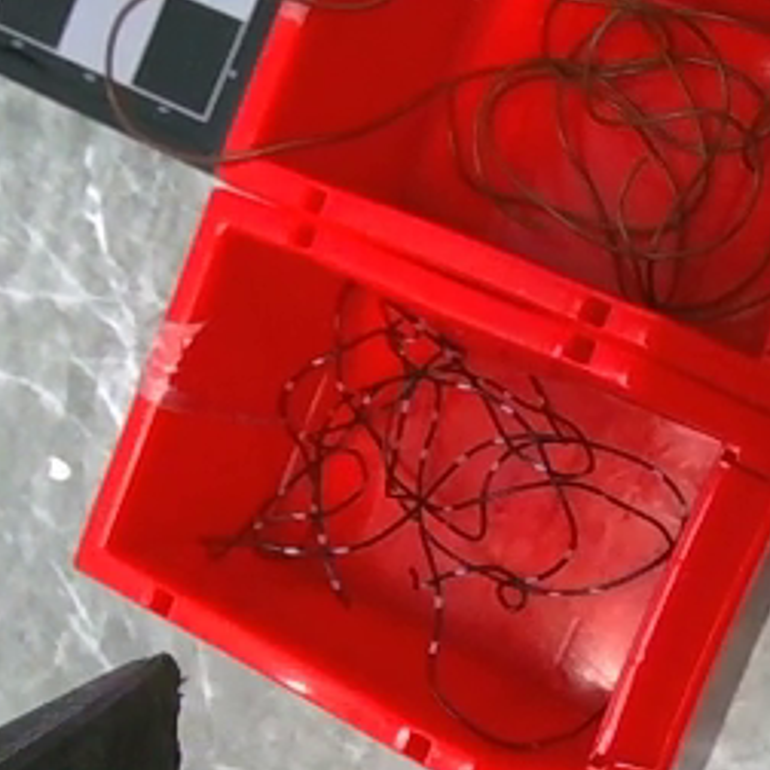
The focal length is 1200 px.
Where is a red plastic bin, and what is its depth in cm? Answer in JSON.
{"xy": [206, 472], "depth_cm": 36.9}
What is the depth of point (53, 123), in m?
0.45
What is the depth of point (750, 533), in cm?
33.3
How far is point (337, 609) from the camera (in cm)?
38.4
